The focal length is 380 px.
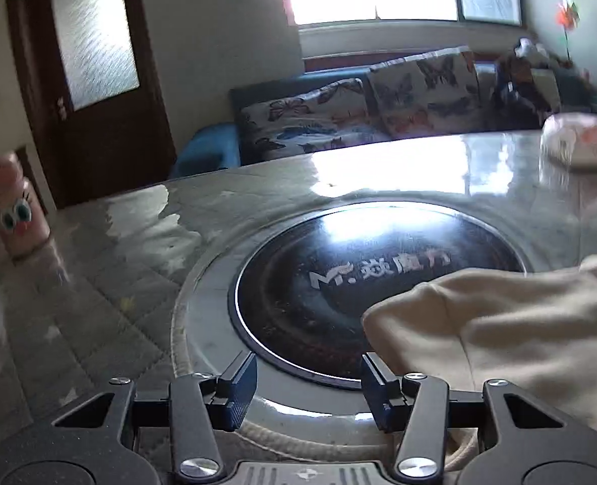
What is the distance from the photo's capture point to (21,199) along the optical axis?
1.409 feet

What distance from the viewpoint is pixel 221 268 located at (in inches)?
11.98

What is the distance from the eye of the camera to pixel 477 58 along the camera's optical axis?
2251 millimetres

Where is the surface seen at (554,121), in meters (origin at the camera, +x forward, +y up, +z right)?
(0.425, 0.181, 0.364)

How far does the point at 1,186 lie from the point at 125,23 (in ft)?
6.760

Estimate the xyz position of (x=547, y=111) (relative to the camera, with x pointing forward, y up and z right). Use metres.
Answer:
(1.489, 0.682, 1.235)

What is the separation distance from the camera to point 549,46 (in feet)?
7.233

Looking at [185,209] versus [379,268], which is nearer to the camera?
[379,268]

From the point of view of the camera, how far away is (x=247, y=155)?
5.555 ft

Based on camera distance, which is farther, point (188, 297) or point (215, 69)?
point (215, 69)

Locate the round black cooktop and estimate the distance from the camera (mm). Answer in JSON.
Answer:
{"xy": [342, 287], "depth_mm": 258}

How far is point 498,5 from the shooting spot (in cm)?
236.9

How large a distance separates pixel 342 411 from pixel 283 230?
20.5 centimetres

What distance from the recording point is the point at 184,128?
1.897m

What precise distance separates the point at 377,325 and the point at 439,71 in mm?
1923

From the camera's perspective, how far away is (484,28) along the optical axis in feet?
7.762

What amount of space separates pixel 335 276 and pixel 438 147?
1.113ft

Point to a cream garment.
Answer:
(558, 343)
